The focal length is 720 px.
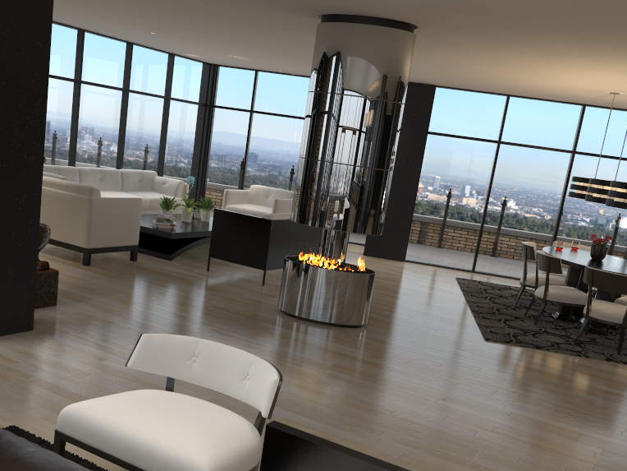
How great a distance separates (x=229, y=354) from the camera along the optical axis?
326 centimetres

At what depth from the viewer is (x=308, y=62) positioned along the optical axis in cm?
1061

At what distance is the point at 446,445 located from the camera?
14.0 feet

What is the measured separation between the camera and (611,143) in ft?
36.8

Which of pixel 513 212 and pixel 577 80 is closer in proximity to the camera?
pixel 577 80

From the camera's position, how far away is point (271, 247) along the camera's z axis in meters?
8.14

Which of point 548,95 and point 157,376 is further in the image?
point 548,95

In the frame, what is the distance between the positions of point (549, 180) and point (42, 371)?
8.90m

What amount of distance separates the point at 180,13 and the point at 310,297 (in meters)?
3.31

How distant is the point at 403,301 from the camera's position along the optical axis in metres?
8.48

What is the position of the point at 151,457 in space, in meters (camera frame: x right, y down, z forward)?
(-0.62, 0.85, 2.69)

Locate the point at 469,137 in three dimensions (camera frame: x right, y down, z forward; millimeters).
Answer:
(2370, -1474, 11437)

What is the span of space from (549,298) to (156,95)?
703 centimetres

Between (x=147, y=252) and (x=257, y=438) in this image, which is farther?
(x=147, y=252)

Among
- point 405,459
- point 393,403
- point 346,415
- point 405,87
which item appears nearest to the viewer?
point 405,459

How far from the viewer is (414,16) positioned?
615cm

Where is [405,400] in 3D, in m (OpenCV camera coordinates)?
(0.64, 1.14, 4.96)

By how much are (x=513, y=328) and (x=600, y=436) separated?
2.99 metres

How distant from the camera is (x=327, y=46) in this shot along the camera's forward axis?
658cm

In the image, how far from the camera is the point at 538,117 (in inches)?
446

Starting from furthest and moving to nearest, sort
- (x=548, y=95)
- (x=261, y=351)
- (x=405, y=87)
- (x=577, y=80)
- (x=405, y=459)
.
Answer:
(x=548, y=95) > (x=577, y=80) > (x=405, y=87) > (x=261, y=351) > (x=405, y=459)

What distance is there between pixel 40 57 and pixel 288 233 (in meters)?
3.98

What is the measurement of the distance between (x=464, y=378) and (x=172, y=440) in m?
3.48
